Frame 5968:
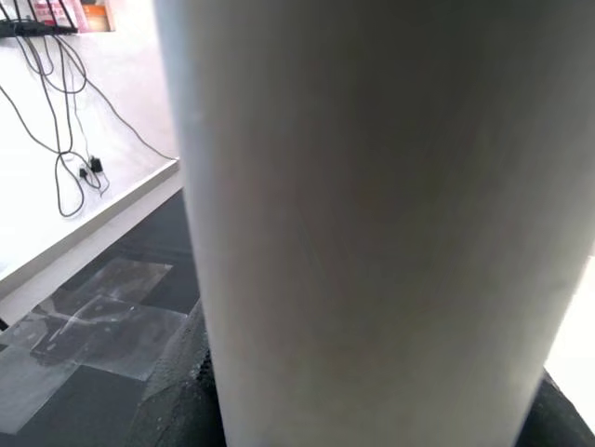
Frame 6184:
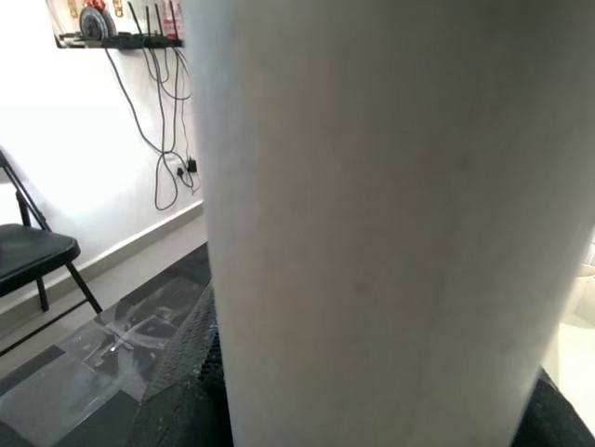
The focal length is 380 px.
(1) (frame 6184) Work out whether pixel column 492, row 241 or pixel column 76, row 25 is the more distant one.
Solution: pixel column 76, row 25
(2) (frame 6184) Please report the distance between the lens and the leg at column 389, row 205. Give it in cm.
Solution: 4.8
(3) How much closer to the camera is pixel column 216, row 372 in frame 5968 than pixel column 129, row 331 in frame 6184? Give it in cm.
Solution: 19.7
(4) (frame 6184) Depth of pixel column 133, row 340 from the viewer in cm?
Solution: 25.3
